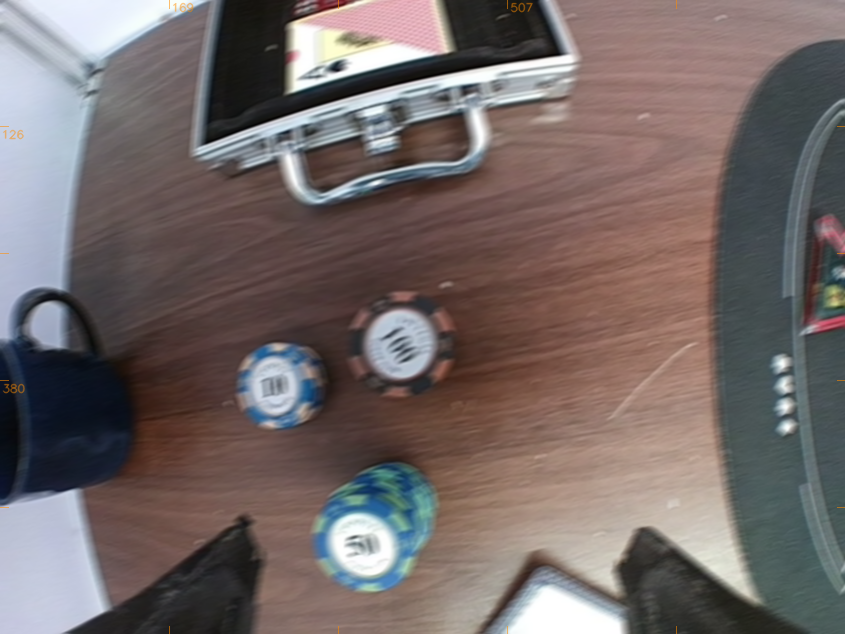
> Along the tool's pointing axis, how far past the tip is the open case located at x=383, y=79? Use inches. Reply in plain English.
I'd say 6.4 inches.
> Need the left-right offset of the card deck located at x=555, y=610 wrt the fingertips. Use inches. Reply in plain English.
Approximately 2.1 inches to the right.
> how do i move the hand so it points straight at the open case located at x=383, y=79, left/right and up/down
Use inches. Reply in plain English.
Needs 1.1 inches to the left and 4.7 inches up to point at the open case located at x=383, y=79.
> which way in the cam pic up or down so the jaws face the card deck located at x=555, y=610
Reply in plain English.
Down, in its own frame.
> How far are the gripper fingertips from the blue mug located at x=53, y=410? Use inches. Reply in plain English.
8.0 inches from the fingertips.
